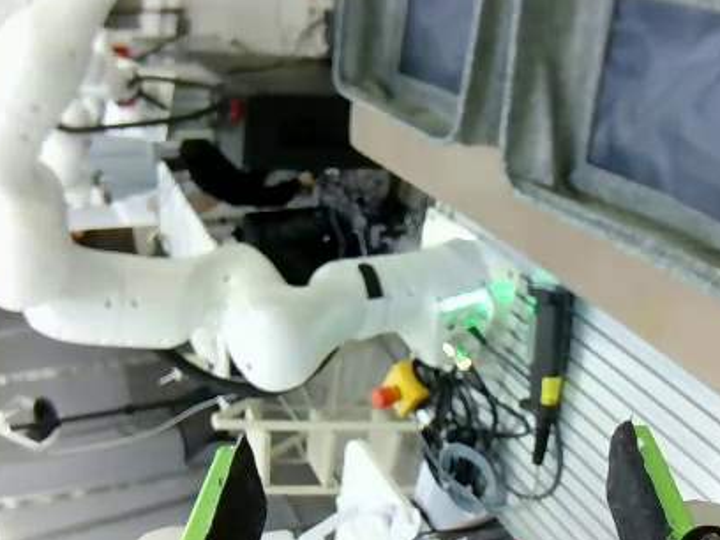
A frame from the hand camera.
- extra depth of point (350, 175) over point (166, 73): 64 centimeters
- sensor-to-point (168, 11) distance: 562 centimeters
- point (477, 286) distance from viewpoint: 93 centimeters
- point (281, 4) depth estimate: 352 centimeters
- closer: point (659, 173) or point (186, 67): point (659, 173)
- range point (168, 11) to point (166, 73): 411 centimeters
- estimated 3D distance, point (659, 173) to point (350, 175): 229 centimeters
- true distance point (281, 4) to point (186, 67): 157 centimeters
